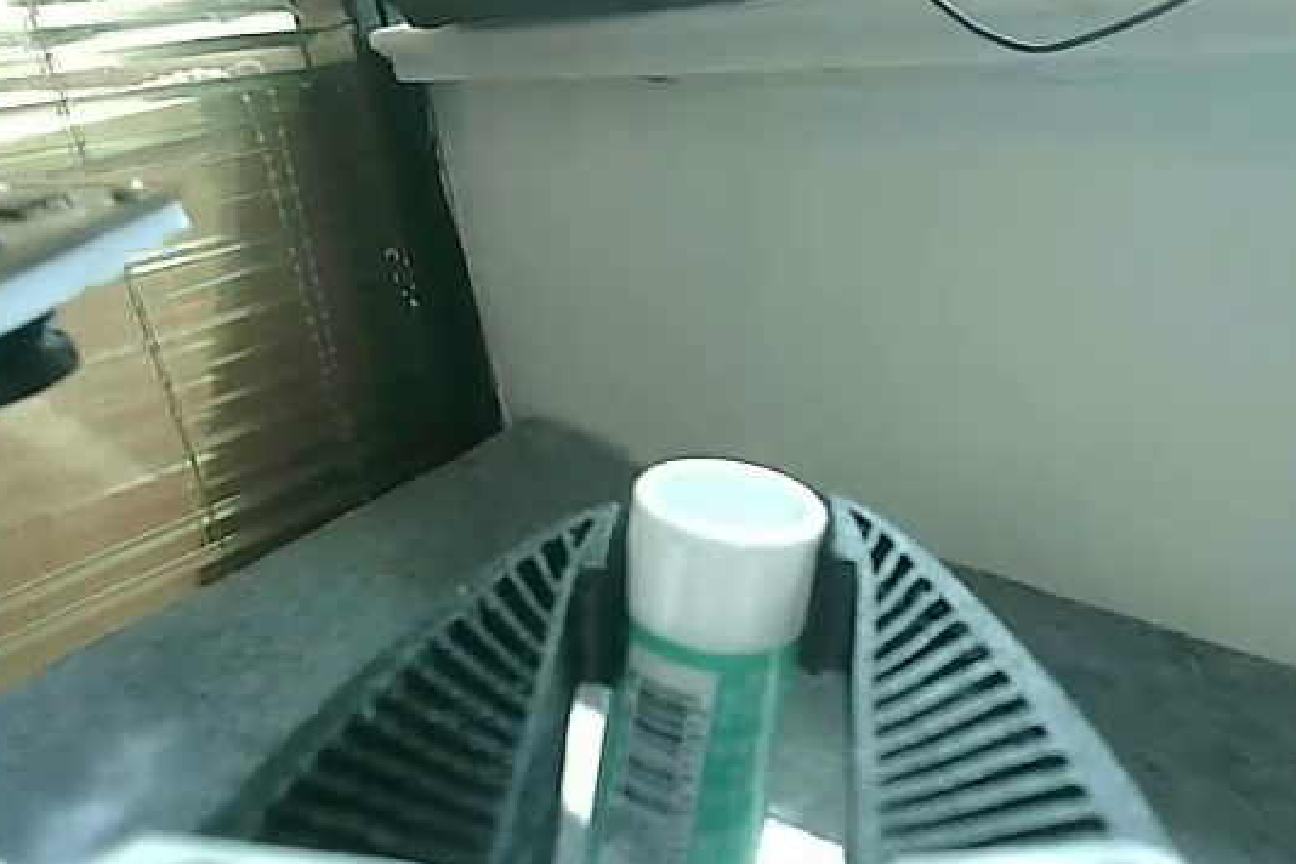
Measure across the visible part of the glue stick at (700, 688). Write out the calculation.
Real size ≈ 1.7 cm
Opposite edges: (623, 679), (779, 698)
Size in the image = √((779 - 623)² + (698 - 679)²) = 157 px
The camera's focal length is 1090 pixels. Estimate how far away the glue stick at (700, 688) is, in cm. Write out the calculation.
Depth = focal length × real size / size in the image = 1090 × 1.7 / 157 = 11.8 cm
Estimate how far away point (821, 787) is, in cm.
40.5
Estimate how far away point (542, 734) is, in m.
0.094
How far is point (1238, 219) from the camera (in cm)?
38.2
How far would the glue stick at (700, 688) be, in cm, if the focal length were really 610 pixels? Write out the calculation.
Depth = focal length × real size / size in the image = 610 × 1.7 / 157 = 6.6 cm
